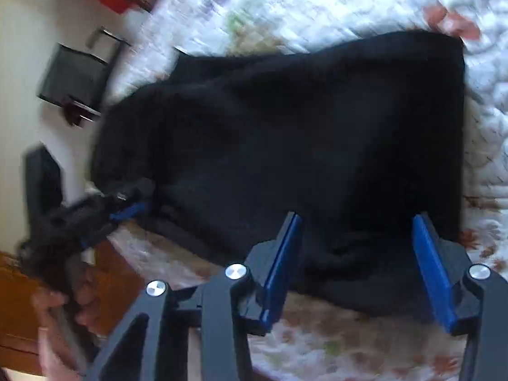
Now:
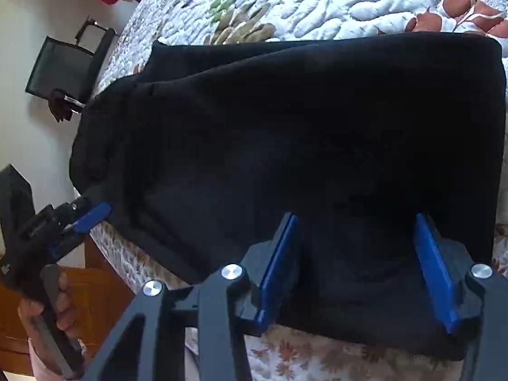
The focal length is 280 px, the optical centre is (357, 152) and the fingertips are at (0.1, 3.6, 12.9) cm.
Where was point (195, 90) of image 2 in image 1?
[214, 94]
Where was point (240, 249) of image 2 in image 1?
[252, 237]
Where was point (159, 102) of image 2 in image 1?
[181, 106]
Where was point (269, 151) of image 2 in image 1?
[277, 146]
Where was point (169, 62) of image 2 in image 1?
[187, 69]
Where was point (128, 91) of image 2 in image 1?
[151, 97]
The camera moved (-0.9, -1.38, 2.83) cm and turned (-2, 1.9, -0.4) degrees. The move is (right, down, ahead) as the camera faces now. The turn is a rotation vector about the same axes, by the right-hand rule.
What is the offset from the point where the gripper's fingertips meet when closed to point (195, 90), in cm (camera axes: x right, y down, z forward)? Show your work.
Match in image 1: (214, 94)
Lens distortion: too large to triangulate
Depth by eye ≈ 15.8 cm
Right of the camera ≈ -10.6 cm
Down from the camera ≈ -4.0 cm
From the fingertips = (right, down, depth) - fingertips = (-10.6, -4.0, 15.8) - (0.1, 3.6, 12.9) = (-10.7, -7.6, 2.9) cm
Would the fingertips close on that exact spot? no
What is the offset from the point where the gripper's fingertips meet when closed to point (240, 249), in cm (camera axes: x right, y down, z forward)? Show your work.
Match in image 1: (252, 237)
Lens distortion: too large to triangulate
Depth by eye ≈ 14.3 cm
Right of the camera ≈ -6.7 cm
Down from the camera ≈ 5.5 cm
From the fingertips = (right, down, depth) - fingertips = (-6.7, 5.5, 14.3) - (0.1, 3.6, 12.9) = (-6.8, 1.9, 1.4) cm
Would the fingertips close on that exact spot? no
